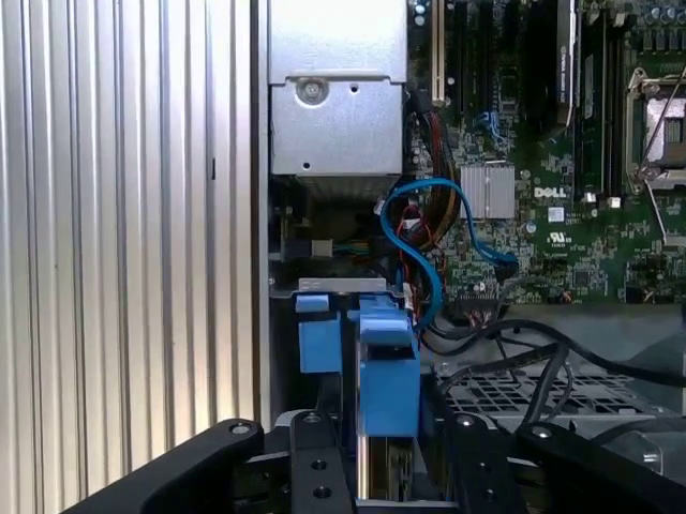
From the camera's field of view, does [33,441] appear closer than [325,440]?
No

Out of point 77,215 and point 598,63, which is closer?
point 598,63

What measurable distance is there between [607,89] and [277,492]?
370 mm

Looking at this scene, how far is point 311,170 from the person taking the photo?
20.2cm

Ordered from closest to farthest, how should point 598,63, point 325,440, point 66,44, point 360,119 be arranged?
1. point 325,440
2. point 360,119
3. point 598,63
4. point 66,44

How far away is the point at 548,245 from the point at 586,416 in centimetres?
13.7

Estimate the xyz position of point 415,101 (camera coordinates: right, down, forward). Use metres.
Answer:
(0.049, -0.108, 0.282)

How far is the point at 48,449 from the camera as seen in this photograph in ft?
1.195

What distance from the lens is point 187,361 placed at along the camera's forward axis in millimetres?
365

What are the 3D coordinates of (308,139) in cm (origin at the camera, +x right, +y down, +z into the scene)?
(-1.6, -5.8, 20.1)

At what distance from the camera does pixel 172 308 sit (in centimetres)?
36.5

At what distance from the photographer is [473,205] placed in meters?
0.341

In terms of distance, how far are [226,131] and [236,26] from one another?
0.299 ft

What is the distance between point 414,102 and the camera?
0.930 feet

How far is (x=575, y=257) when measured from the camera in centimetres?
35.0

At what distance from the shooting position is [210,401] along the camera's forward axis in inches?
14.43

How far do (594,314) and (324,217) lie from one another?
0.811 ft
